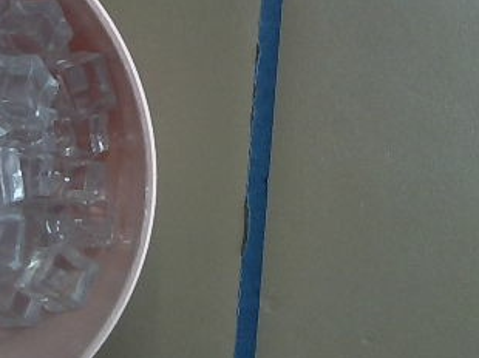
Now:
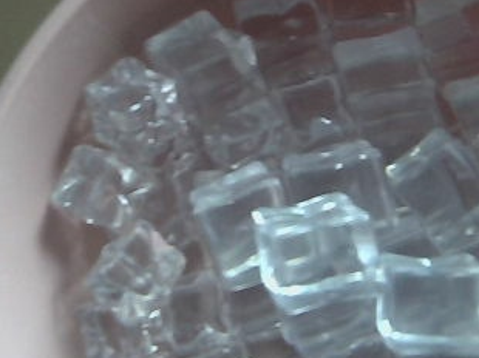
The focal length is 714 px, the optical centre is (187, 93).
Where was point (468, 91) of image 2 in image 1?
[15, 66]
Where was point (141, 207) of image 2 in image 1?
out of view
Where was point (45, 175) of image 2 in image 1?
out of view
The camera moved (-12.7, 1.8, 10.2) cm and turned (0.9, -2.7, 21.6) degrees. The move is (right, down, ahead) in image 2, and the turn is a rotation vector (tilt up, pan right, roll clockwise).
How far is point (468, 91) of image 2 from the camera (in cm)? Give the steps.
Match in image 1: (15, 66)
Lens distortion: small
Without the rotation = (15, 66) rotated by (-0.9, 2.7, -21.6) degrees = (54, 136)
Shift in x = 54 - 468 = -414 px
Pixels from centre = 54 - 187 = -133 px
Depth = (focal length * move right - pixels from centre * move ahead) / shift = (714 * (-12.7) - (-133) * 10.2) / (-414) = (-9067.8 - (-1356.6)) / (-414) = -7711.2 / (-414) = 18.6 cm
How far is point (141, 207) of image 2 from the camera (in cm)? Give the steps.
Match in image 1: out of view, so can't triangulate
Estimated depth ≈ 19.4 cm
